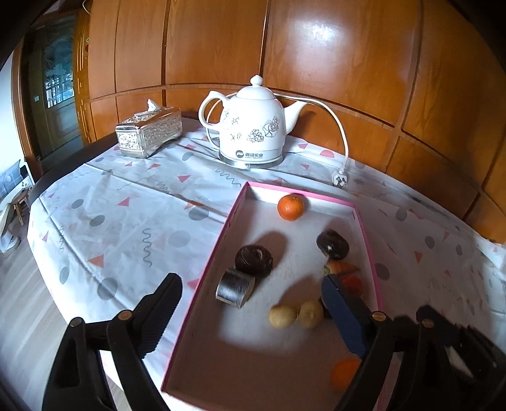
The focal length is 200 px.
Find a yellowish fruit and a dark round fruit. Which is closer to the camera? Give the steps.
Yellowish fruit: at (310, 317), depth ≈ 16.0 cm
Dark round fruit: at (253, 260), depth ≈ 19.8 cm
Comparison: 16.0 < 19.8
Answer: yellowish fruit
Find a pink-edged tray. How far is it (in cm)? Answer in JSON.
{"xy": [229, 361], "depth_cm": 13.9}
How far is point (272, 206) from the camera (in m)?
0.304
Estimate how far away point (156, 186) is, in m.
0.333
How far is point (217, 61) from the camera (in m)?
0.423
